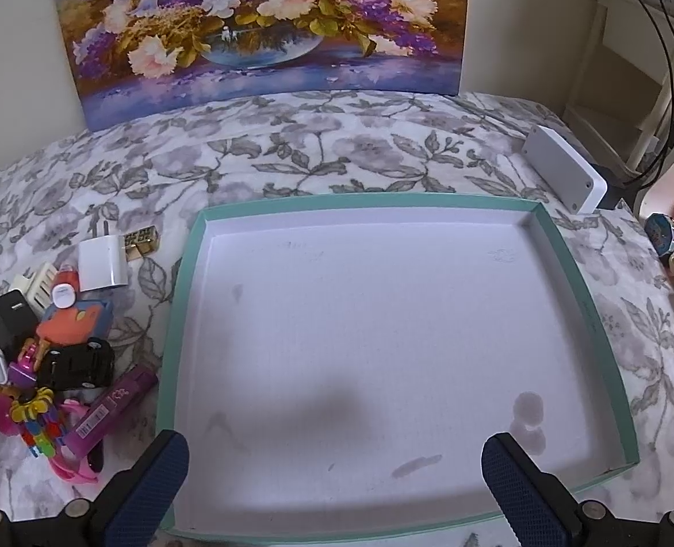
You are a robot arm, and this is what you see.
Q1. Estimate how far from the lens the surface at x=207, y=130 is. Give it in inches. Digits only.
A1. 16.0

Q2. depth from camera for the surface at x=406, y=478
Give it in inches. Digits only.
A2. 6.8

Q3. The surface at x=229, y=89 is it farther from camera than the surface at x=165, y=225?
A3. yes

